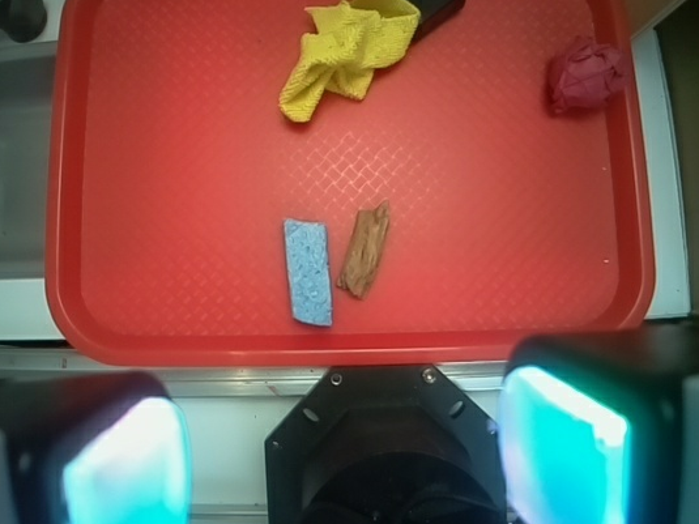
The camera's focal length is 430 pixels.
the red paper grip opening (inches): 2.0
real distance the red paper @ x=584, y=75 to the yellow cloth @ x=341, y=47 (inches): 6.3
distance camera to the yellow cloth (inches): 10.9
